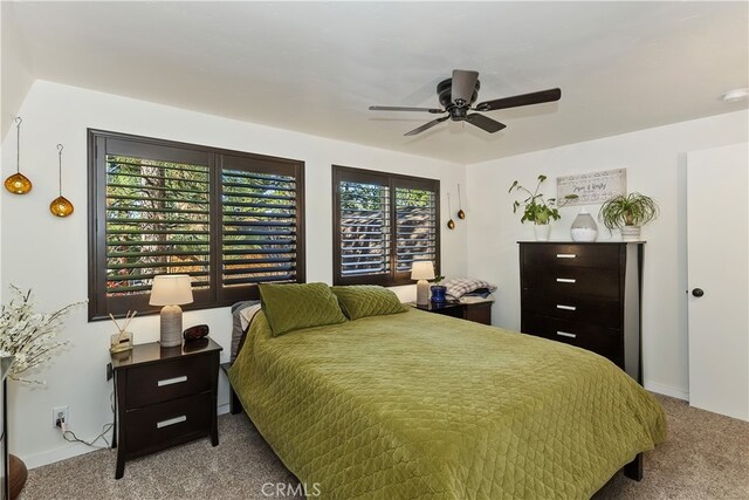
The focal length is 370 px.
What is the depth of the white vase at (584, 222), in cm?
358.0
